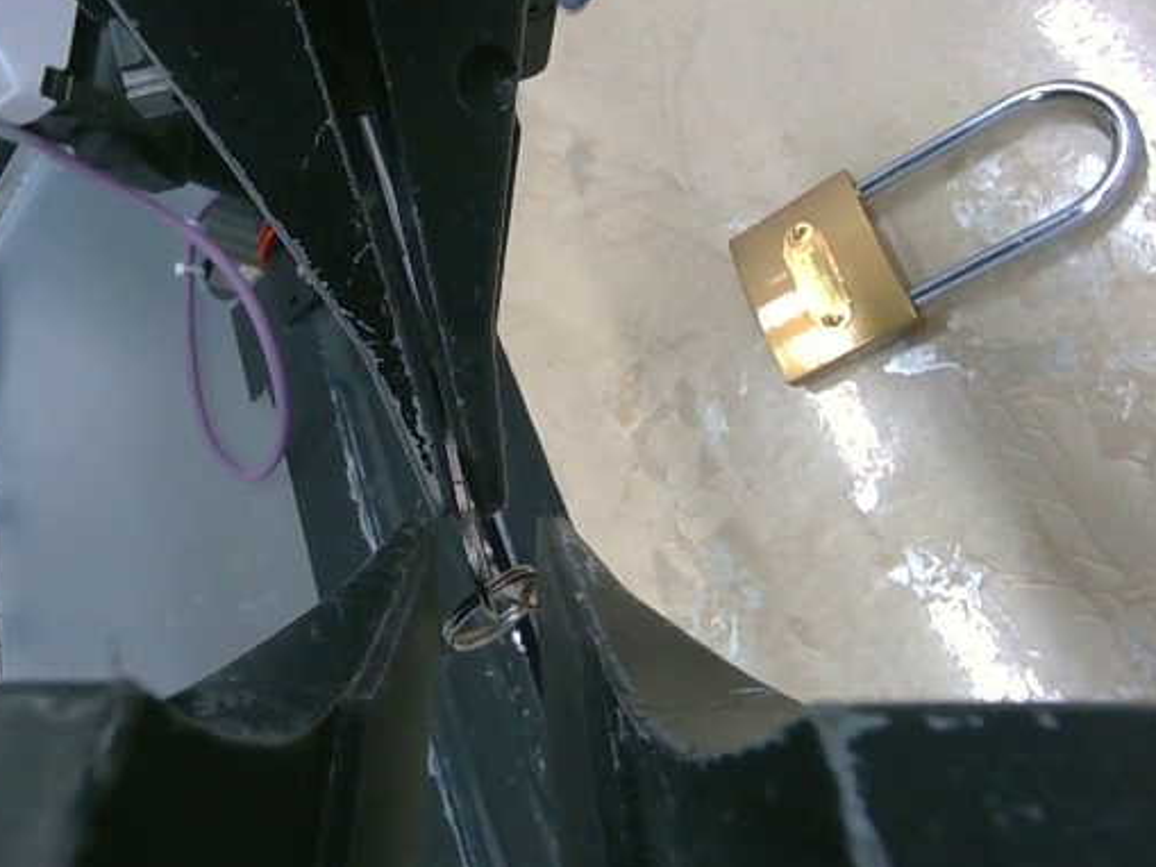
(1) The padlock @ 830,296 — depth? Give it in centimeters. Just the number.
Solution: 28.1
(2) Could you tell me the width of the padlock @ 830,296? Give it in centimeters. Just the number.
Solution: 4.4
